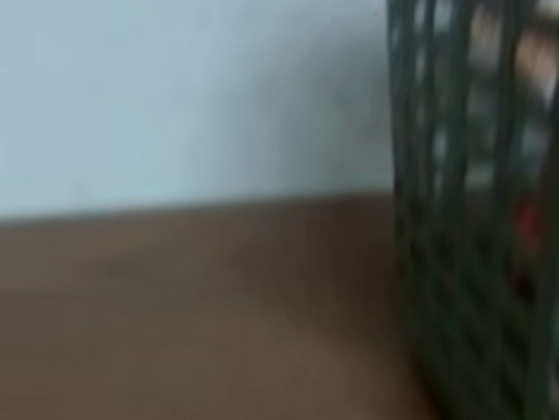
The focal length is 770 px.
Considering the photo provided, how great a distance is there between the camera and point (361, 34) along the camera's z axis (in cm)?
60.7

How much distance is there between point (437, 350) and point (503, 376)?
94 mm

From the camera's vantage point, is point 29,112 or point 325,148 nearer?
point 29,112

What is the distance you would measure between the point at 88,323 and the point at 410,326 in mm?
189

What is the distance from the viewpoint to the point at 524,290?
0.27m

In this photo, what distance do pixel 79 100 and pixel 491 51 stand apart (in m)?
0.39

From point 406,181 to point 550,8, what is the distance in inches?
6.70

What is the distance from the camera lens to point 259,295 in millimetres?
497

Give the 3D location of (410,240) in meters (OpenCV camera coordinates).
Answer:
(0.062, 0.016, 0.401)

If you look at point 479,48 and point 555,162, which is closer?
point 555,162

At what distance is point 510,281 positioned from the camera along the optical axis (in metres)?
0.28

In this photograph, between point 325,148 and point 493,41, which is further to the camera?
point 325,148

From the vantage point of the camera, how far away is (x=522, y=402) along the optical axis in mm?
286

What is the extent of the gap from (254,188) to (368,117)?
0.334ft

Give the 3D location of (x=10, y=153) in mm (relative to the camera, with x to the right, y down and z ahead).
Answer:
(-214, -47, 594)

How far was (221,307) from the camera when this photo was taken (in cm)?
48.4

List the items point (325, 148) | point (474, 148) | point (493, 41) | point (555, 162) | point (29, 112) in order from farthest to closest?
1. point (325, 148)
2. point (29, 112)
3. point (474, 148)
4. point (493, 41)
5. point (555, 162)

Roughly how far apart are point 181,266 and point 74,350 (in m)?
0.12

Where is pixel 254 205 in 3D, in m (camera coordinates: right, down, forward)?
(-0.022, -0.003, 0.631)

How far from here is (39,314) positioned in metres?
0.47

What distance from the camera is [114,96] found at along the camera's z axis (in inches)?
23.32

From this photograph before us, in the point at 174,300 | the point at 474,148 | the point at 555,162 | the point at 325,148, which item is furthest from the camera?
the point at 325,148

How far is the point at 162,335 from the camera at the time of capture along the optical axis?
0.45 meters
